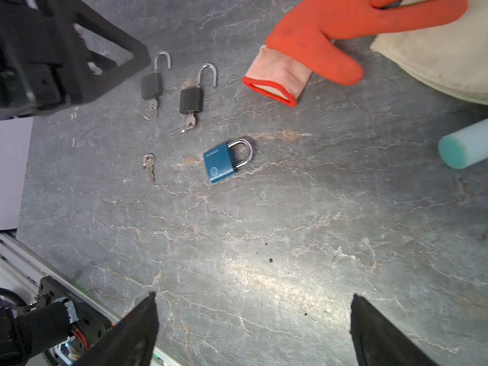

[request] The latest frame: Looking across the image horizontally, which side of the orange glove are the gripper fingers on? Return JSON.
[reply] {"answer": "left"}
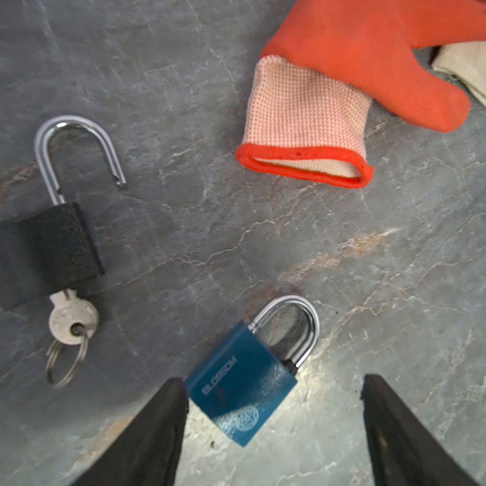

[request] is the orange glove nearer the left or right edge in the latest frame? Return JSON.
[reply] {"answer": "right"}
